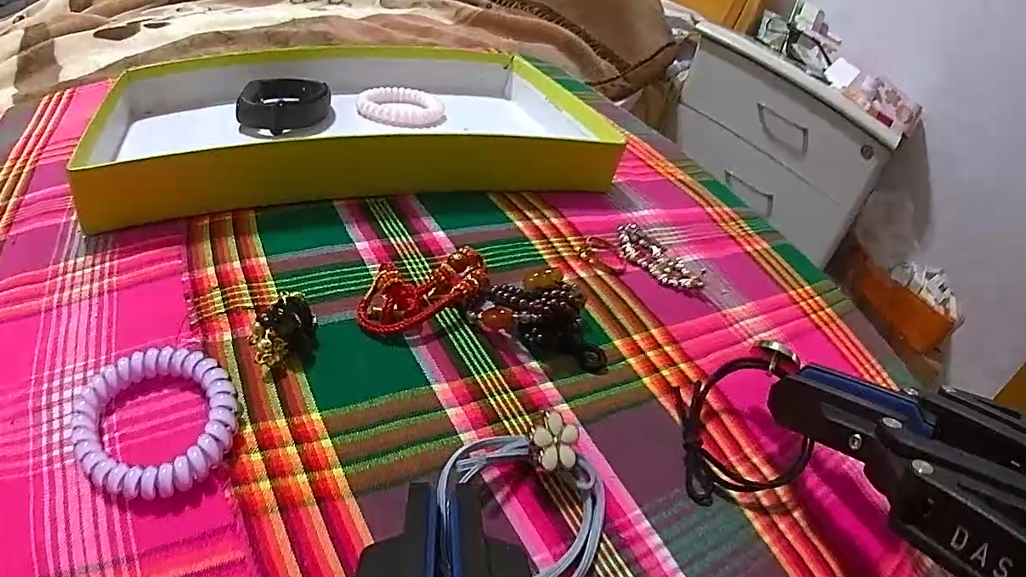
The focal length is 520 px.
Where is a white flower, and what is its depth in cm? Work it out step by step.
Location: (553, 437)
Endpoints: (554, 410), (554, 470)
Size in the image = 470 − 410 = 60 px
Physical size ≈ 1.8 cm
Depth = focal length × physical size ÷ size in the image = 520 × 1.8 ÷ 60 = 15.6 cm
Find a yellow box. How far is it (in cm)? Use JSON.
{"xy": [119, 168], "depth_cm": 17.3}
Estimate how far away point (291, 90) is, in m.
0.295
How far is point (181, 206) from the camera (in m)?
0.200
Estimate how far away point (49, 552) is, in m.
0.105
